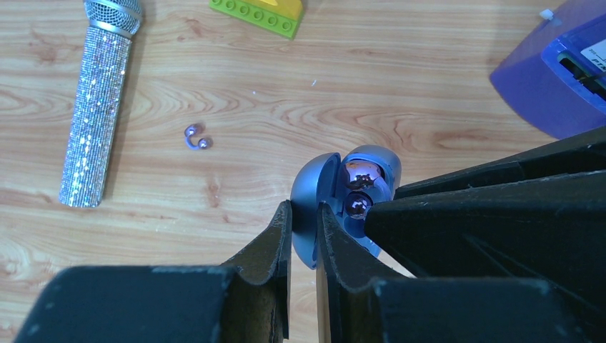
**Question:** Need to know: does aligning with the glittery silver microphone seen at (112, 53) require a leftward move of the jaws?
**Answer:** Yes.

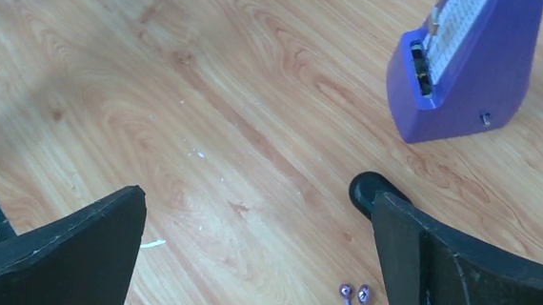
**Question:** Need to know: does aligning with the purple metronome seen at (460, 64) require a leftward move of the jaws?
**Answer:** No.

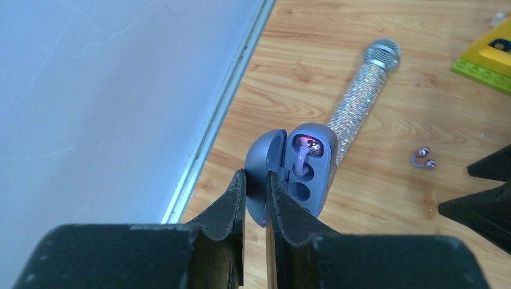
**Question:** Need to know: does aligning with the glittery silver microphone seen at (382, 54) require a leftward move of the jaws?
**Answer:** No.

